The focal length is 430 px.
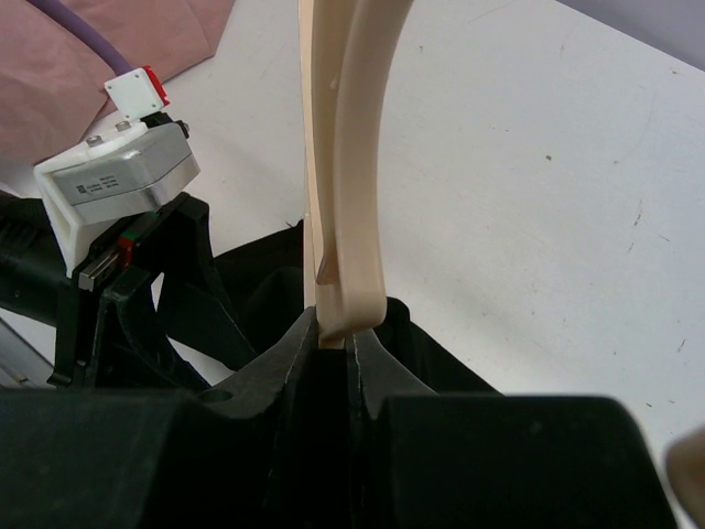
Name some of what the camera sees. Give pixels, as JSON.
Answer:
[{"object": "rigid hanger", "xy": [347, 165]}]

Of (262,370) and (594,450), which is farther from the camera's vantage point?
(262,370)

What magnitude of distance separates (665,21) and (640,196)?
23.0 cm

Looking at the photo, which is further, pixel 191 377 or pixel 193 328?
pixel 193 328

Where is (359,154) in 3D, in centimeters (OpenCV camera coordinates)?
(0.1, -2.3, 8.4)

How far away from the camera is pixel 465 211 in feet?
1.49

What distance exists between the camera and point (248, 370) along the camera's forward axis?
9.2cm

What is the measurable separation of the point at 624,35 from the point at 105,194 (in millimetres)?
623

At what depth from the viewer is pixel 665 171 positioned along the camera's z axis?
46.7cm

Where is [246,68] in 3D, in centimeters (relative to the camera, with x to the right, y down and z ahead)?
(-13.0, -24.6, 52.1)

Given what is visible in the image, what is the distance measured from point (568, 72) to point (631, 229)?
209 mm

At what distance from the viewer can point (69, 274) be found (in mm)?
188

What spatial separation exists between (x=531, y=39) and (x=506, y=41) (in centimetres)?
3.2

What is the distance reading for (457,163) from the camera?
1.554ft

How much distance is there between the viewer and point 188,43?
508 mm

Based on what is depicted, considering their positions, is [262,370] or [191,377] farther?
[191,377]

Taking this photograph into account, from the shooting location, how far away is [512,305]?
1.379 ft

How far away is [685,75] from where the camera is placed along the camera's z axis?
1.667 ft
